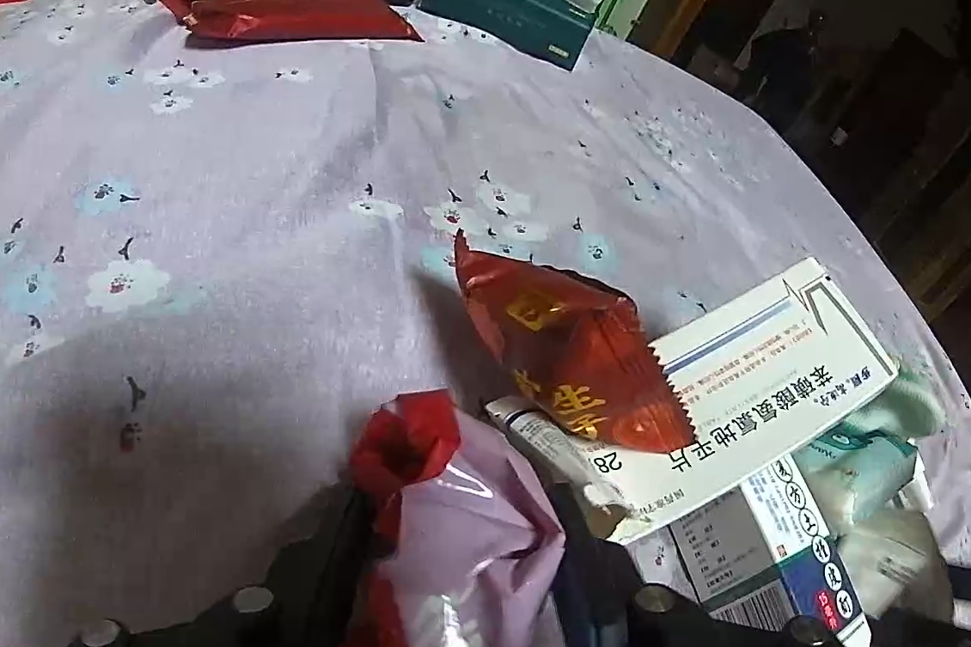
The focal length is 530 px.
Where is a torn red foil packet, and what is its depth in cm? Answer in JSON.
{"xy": [563, 350], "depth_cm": 12.3}
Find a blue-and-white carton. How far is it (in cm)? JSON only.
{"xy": [786, 556], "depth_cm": 11.9}
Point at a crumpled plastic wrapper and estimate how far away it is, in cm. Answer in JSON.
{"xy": [460, 564], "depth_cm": 8.3}
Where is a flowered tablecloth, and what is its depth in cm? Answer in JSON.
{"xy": [116, 178], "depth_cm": 16.4}
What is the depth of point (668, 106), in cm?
45.4
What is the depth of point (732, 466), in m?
0.12
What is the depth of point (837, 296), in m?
0.13
